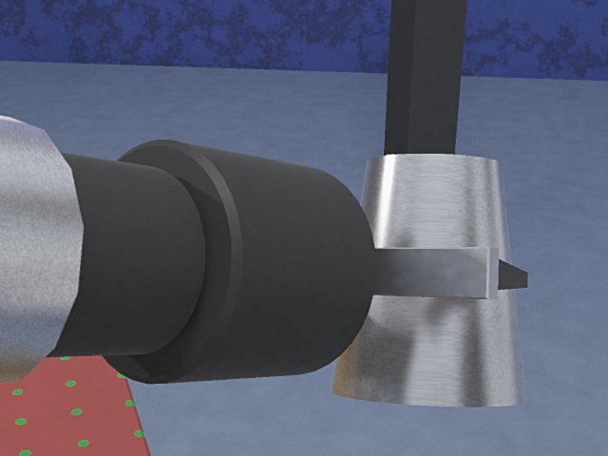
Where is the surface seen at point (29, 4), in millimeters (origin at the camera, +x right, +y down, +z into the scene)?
(-980, -800, 3554)

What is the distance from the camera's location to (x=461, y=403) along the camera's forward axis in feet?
1.071

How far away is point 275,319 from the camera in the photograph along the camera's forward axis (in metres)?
0.253

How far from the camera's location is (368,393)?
13.19 inches

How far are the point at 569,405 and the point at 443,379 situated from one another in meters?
1.430

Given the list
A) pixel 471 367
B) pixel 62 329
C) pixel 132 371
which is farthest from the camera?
pixel 471 367

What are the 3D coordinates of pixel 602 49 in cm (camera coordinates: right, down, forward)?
(104.3, -62.2, 346.8)

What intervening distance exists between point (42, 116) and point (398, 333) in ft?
9.441

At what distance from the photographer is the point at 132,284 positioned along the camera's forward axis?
22.3 cm

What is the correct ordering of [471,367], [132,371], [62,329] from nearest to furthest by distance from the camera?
[62,329] → [132,371] → [471,367]

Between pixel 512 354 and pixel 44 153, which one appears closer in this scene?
pixel 44 153

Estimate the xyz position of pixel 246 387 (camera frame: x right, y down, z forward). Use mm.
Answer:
(-99, 274, 1714)

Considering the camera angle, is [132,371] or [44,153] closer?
[44,153]

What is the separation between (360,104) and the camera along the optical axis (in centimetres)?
322.2

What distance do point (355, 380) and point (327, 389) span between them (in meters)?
1.390

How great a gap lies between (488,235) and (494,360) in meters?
0.043

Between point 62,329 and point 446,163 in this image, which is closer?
point 62,329

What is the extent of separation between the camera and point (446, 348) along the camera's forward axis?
0.329 meters

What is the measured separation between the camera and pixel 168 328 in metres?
0.239

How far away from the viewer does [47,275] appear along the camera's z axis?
19.8 cm

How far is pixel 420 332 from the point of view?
33.1 cm

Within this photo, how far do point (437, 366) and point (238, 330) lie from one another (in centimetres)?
10.6

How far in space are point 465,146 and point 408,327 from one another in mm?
2575
